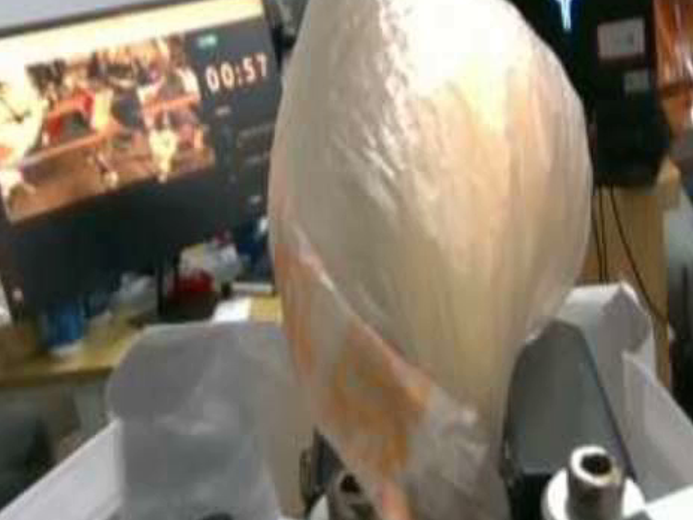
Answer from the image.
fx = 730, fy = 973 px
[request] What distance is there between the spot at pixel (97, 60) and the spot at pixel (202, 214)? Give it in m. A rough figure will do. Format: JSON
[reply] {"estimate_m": 0.3}
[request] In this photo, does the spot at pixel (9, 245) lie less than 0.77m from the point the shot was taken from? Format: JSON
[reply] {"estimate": false}
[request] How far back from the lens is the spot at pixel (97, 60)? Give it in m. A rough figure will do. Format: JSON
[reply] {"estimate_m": 1.4}
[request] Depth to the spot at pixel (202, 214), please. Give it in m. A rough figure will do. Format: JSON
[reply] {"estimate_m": 1.5}
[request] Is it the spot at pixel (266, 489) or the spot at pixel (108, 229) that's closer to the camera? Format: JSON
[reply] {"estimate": "spot at pixel (266, 489)"}
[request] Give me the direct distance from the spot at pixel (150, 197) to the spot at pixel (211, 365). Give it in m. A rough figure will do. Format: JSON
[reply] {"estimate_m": 1.1}
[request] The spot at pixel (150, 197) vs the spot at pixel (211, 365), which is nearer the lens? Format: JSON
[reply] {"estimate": "spot at pixel (211, 365)"}
